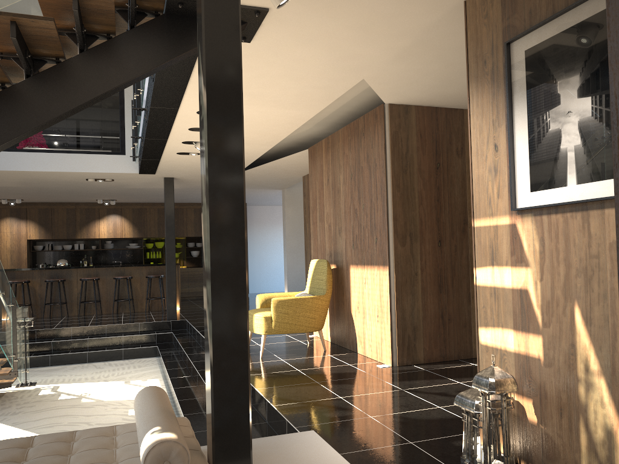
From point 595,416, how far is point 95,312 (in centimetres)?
1086

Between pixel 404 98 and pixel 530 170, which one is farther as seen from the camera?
pixel 404 98

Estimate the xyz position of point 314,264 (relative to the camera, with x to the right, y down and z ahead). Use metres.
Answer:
(0.07, 0.32, 6.80)

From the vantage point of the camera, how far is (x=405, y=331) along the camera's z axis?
5.48 metres

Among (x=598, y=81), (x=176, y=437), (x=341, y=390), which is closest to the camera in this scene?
(x=176, y=437)

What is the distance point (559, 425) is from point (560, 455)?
0.49 ft

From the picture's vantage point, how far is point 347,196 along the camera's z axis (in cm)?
642

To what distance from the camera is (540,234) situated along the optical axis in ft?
8.93

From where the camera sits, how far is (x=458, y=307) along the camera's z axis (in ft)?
18.7

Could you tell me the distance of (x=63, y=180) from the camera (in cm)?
1023

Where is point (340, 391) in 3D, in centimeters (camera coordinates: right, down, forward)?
(26, 129, 452)

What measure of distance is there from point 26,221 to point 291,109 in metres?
10.8

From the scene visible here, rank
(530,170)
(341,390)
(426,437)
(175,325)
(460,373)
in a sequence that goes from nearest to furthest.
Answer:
1. (530,170)
2. (426,437)
3. (341,390)
4. (460,373)
5. (175,325)

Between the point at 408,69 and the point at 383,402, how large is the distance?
2727 mm

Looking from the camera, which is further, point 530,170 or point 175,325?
point 175,325

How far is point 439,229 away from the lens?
18.6 feet

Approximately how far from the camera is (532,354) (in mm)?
2790

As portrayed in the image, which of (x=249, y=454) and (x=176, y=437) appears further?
(x=249, y=454)

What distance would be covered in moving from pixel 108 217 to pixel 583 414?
1369 centimetres

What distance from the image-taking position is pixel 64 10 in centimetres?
292

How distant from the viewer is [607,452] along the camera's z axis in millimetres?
2362

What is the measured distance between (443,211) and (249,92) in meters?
2.35

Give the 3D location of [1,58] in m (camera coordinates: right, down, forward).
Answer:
(-1.75, -1.03, 3.04)
